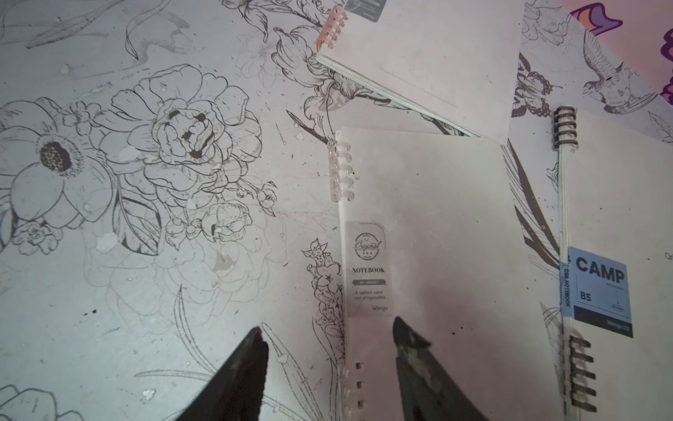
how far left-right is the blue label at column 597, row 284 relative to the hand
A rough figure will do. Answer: 22 cm to the right.
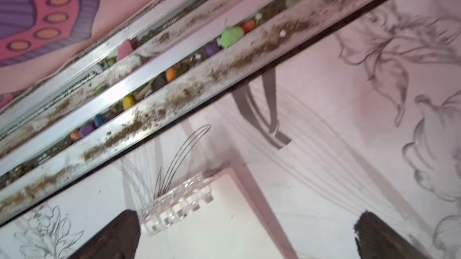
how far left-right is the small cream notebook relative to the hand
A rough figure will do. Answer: 2 cm to the left.
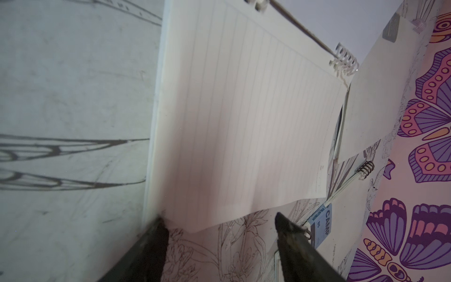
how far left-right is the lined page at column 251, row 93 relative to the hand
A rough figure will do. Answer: 2 cm to the right.
